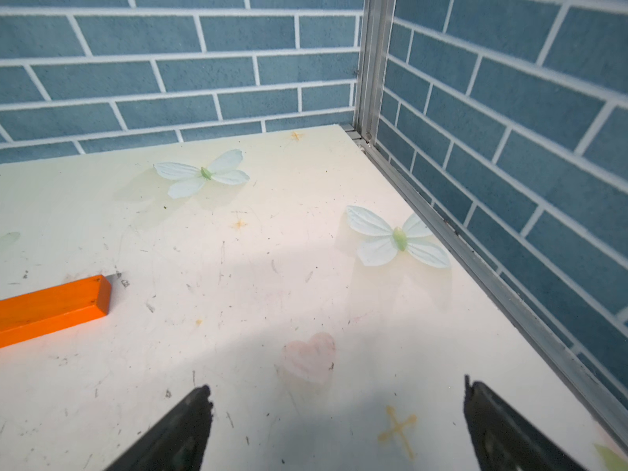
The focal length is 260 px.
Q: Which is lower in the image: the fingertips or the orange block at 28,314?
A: In the image, the fingertips appear lower than the orange block at 28,314.
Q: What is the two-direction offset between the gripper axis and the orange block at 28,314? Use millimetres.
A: You'd move 205 millimetres to the left and 31 millimetres down.
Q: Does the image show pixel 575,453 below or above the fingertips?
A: Pixel 575,453 appears below the fingertips in the image.
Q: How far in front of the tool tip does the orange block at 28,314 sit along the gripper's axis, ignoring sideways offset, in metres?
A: 0.075 metres along the approach axis.
